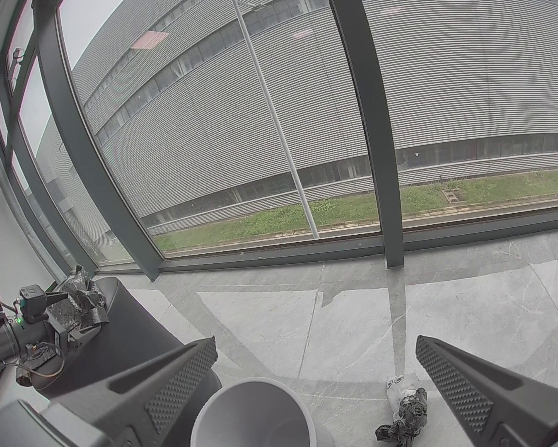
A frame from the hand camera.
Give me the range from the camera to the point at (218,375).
Estimated at 61.5 centimetres.
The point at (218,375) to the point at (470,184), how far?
I'd say 112.0 centimetres.
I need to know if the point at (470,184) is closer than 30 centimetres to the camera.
No.
